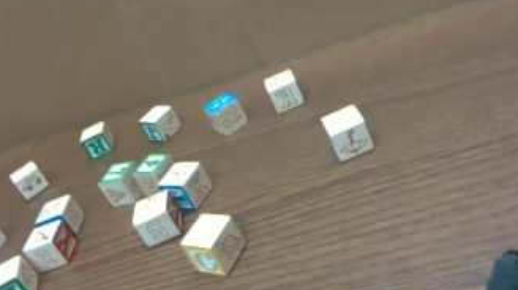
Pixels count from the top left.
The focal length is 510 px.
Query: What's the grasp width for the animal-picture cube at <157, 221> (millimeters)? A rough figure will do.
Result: 36 mm
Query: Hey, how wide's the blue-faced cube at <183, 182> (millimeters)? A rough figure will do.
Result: 41 mm
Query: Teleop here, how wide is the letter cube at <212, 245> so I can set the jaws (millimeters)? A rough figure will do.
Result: 39 mm
